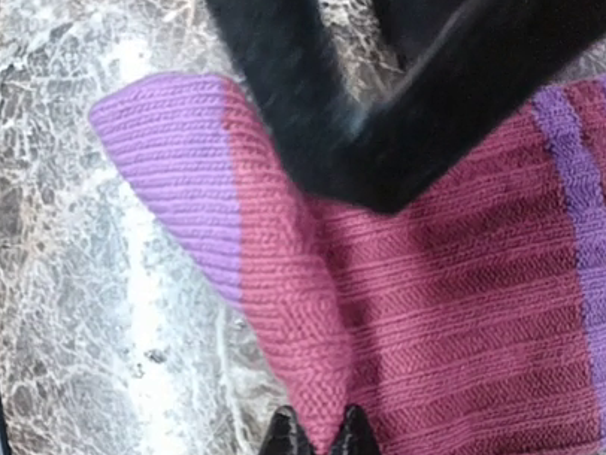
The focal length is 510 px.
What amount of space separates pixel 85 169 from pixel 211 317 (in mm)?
46

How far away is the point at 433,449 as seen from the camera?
0.097m

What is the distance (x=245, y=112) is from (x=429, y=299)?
5.3 cm

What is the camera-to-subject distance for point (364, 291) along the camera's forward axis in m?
0.101

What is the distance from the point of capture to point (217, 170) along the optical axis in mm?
79

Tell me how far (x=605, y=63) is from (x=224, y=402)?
13.0 centimetres

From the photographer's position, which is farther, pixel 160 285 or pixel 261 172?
pixel 160 285

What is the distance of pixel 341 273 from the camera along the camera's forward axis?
101mm

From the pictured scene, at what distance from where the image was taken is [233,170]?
78mm

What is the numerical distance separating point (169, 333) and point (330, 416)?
5.0cm

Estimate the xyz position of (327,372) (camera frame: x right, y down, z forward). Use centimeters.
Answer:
(0.4, 2.2, 7.7)

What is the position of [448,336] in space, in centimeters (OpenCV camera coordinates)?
(3.0, 2.2, 10.1)

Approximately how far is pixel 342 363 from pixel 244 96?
0.149 feet

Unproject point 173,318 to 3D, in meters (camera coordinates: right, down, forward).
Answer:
(-0.029, 0.020, 0.111)

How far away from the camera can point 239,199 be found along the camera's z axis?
0.257ft

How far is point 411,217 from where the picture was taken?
0.104 meters

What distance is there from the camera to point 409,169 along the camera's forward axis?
62mm

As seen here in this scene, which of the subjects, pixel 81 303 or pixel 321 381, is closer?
pixel 321 381

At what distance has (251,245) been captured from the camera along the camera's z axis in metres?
0.078

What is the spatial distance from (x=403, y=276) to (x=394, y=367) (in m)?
0.018

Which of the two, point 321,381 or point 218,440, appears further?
point 218,440
